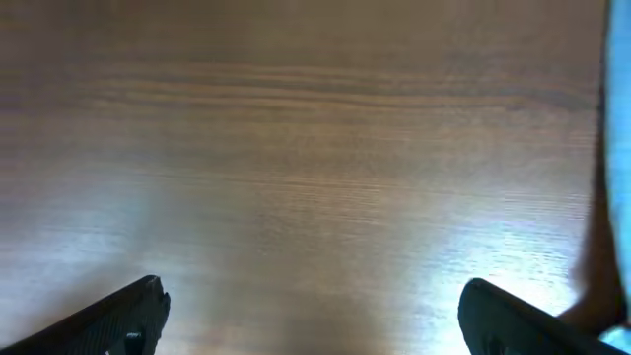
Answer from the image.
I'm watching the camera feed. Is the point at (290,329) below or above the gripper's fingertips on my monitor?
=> Below
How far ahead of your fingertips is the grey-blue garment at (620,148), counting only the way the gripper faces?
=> Roughly 16 centimeters
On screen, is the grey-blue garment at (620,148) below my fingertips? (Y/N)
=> N
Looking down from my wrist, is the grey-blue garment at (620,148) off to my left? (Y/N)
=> N
